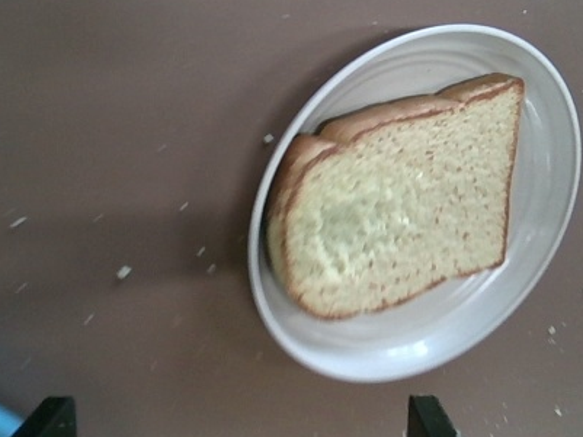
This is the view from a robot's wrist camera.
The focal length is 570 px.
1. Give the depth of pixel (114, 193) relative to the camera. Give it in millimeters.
246 mm
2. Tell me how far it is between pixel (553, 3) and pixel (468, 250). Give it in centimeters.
14 cm
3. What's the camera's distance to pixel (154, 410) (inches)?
12 in
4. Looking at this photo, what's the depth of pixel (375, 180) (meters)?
0.27 m
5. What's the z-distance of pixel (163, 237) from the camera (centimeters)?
26 cm
